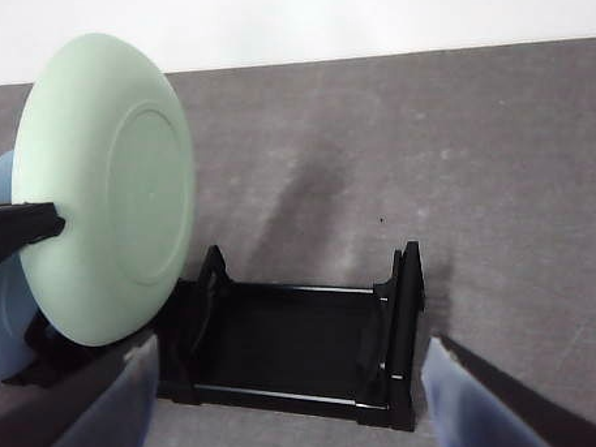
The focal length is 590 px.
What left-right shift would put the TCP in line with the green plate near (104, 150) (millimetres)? 111 mm to the left
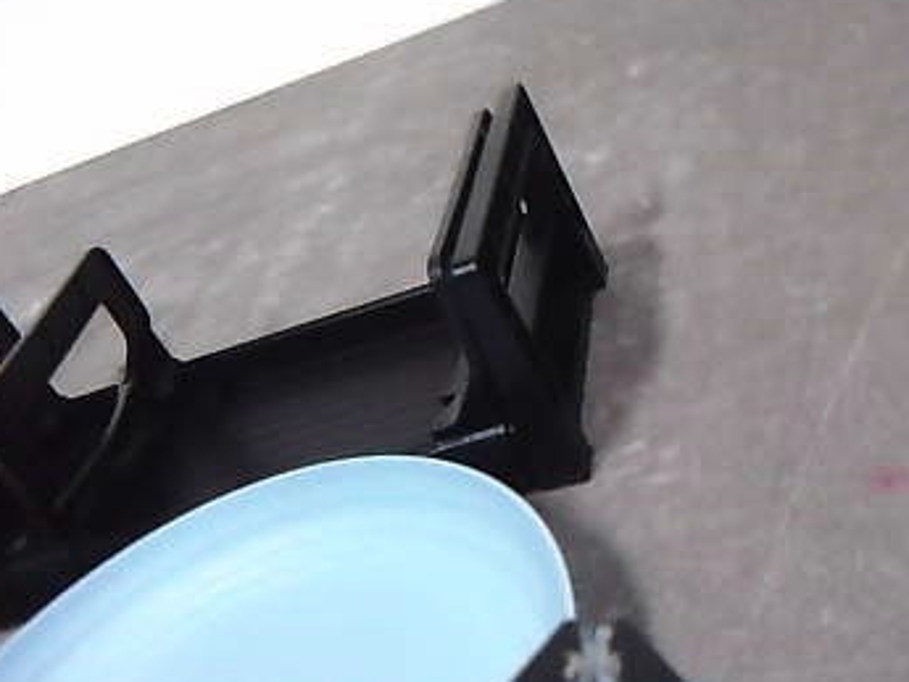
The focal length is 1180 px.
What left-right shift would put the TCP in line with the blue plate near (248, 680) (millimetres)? 95 mm to the left
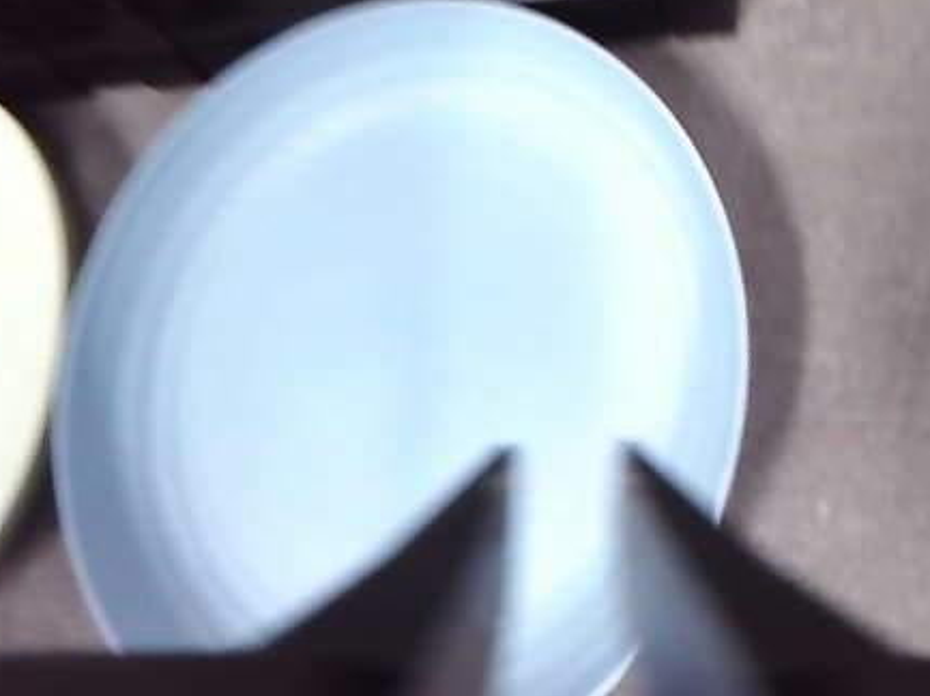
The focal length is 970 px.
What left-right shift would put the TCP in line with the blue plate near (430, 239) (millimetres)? 40 mm to the left
